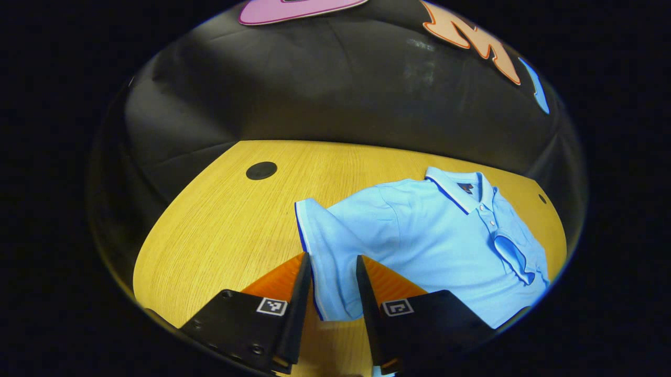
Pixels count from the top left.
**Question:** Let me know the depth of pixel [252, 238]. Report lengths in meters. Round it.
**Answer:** 0.15 meters

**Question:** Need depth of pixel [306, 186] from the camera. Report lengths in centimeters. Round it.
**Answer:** 23 centimeters

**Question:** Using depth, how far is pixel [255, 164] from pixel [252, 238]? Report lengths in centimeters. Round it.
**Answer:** 17 centimeters

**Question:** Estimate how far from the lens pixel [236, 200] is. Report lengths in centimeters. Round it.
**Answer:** 19 centimeters

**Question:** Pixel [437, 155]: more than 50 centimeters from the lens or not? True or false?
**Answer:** false

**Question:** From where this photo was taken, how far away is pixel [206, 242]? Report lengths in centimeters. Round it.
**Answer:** 14 centimeters

